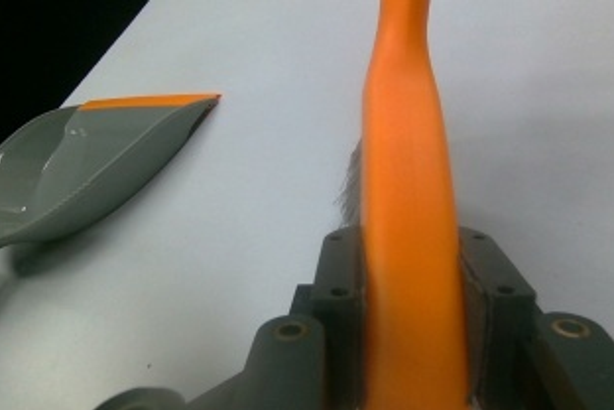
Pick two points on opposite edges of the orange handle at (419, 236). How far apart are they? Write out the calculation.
Physical size ≈ 1.9 cm
Opposite edges: (365, 236), (457, 236)
Size in pixels = 457 − 365 = 92 px
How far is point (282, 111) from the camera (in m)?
0.247
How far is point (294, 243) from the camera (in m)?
0.190
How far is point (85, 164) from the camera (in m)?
0.316
